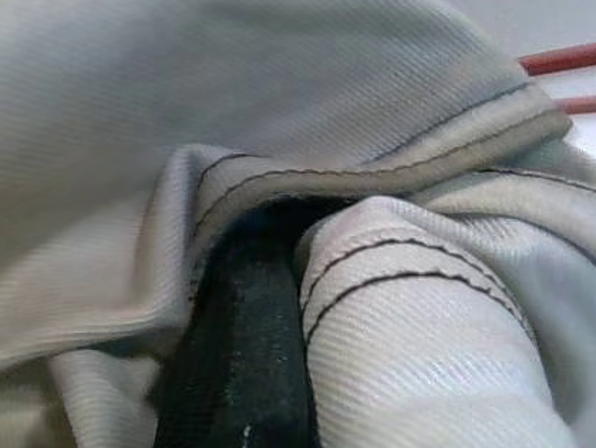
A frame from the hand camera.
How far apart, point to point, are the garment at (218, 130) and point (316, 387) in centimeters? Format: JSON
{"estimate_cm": 4.3}
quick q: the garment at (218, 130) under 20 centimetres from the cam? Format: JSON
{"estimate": true}
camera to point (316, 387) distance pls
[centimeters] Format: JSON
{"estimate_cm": 6.1}
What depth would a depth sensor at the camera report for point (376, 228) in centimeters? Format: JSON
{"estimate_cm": 7.5}
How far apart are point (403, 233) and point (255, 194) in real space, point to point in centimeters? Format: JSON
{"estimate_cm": 2.0}
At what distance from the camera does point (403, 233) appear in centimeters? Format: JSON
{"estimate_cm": 7.4}
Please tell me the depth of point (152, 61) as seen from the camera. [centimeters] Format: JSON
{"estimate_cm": 7.7}
